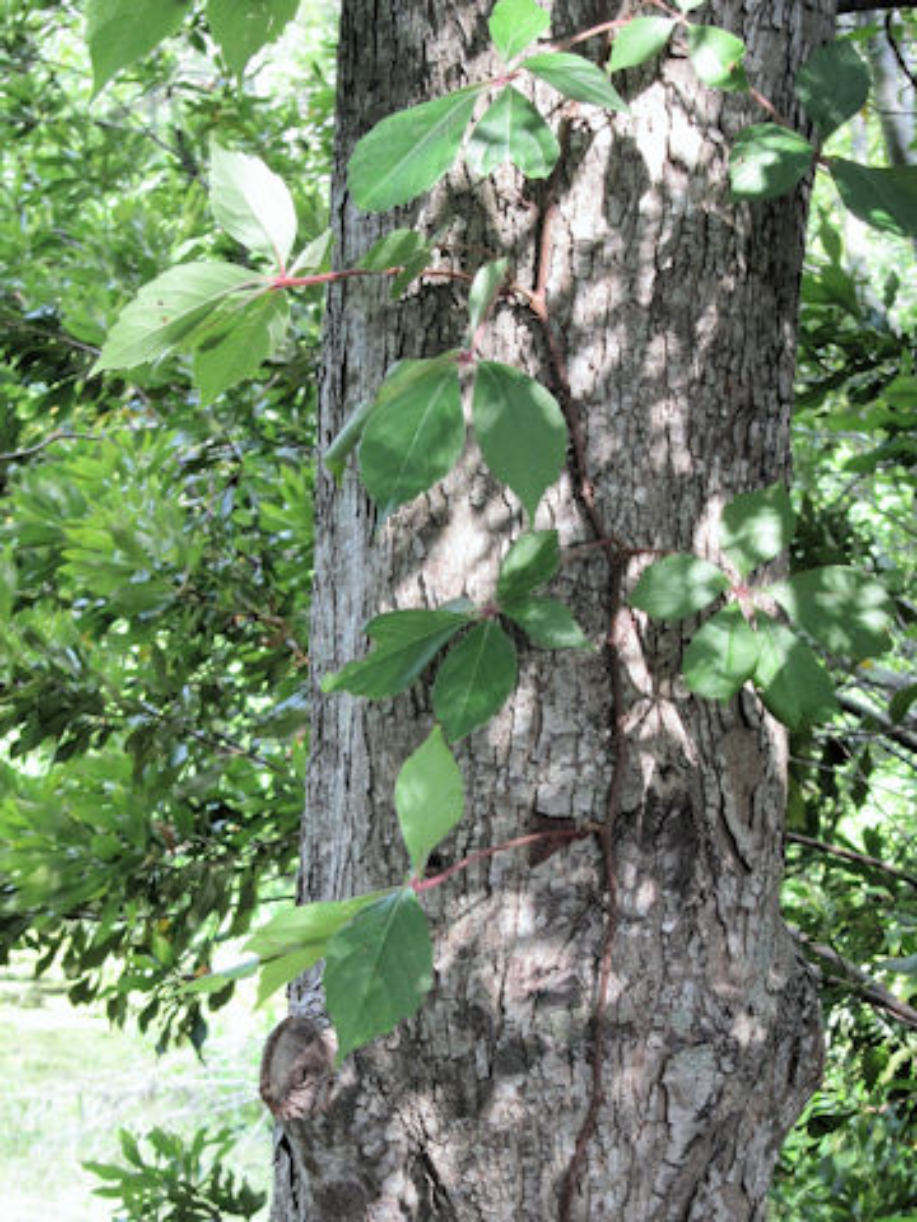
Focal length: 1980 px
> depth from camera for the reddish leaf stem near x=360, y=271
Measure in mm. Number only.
1105
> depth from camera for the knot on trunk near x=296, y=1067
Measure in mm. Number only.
1124
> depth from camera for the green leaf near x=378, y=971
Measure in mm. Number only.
990
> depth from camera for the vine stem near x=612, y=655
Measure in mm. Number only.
1125
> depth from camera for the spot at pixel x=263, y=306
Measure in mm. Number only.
1155
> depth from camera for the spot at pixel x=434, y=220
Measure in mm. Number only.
1155
